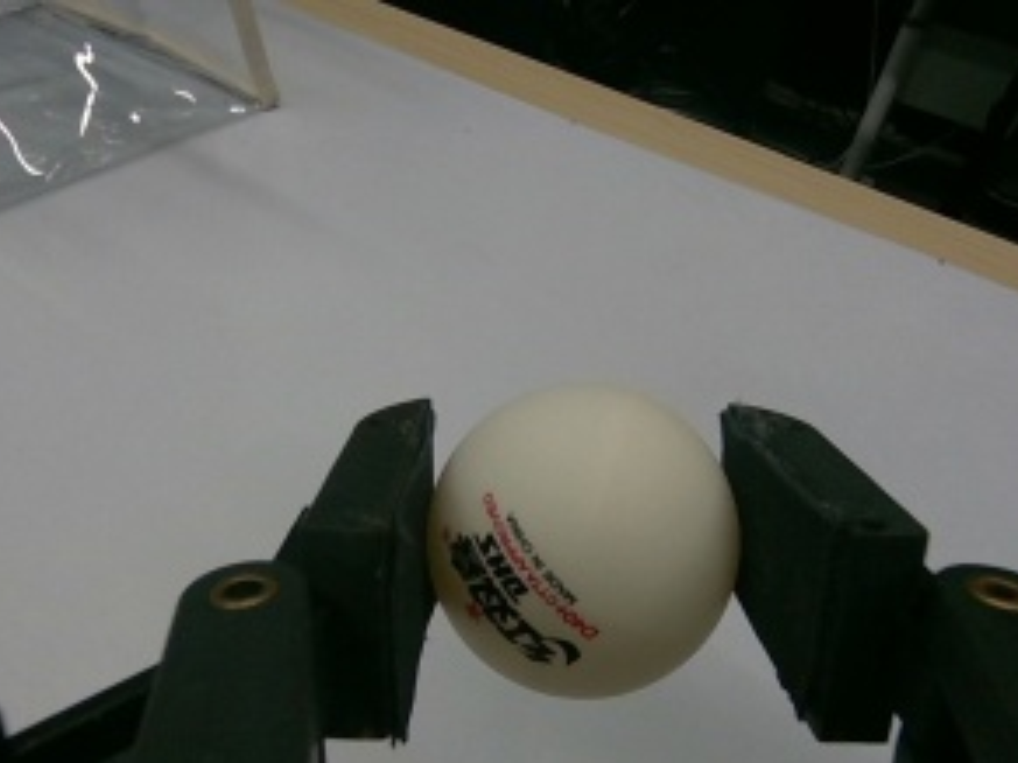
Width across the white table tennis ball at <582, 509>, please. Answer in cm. About 3.5 cm
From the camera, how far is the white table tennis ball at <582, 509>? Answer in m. About 0.081 m
